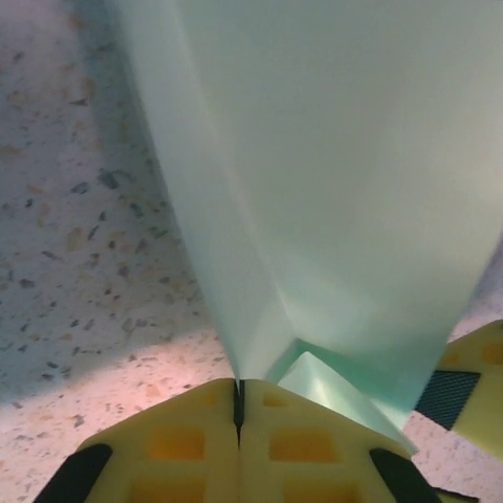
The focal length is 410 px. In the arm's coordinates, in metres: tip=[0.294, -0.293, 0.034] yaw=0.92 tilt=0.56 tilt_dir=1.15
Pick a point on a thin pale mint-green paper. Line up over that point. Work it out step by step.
Thin pale mint-green paper: pixel (350, 147)
Spot straight below the gripper: (194, 349)
Error right in the picture ≈ 0.049 m
Error up in the picture ≈ 0.051 m
Picture right, in the arm's axes = (cos(yaw), sin(yaw)) = (cos(0.92), sin(0.92)) = (0.606, 0.796)
Picture up, in the arm's axes = (-sin(yaw), cos(yaw)) = (-0.796, 0.606)
Move = error right × picture right + error up × picture up = 0.049 × (0.606, 0.796) + 0.051 × (-0.796, 0.606) = (-0.011, 0.070) m
Target = tip + move = (0.294, -0.293) + (-0.011, 0.070) = (0.283, -0.223) m
Distance to move = √((-0.011)² + 0.070²) = 0.071 m
Lined up before moving (within 0.02 m)? 0.071 ≥ 0.02, so no
